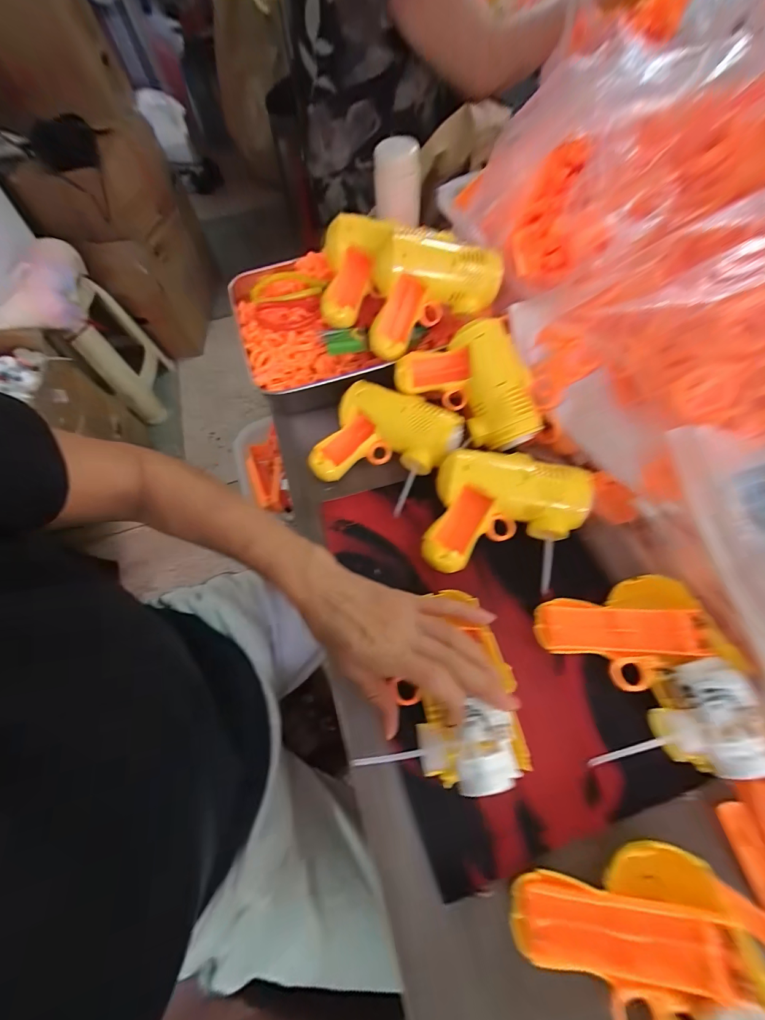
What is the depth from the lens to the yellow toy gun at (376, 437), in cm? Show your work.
Edges: (313, 447), (459, 446)
Real span across the line of sight: about 15.2 cm
Apparent span = sqrt((459 - 313)^2 + (447 - 446)^2) = 146 px
Focal length: about 370 px
Distance from the camera = focal length * real span / apparent span = 370 * 15.2 / 146 = 38.5 cm
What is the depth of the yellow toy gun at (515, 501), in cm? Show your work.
Edges: (436, 492), (594, 492)
Real span across the line of sight: about 14.4 cm
Apparent span = 594 - 436 = 158 px
Distance from the camera = focal length * real span / apparent span = 370 * 14.4 / 158 = 33.7 cm
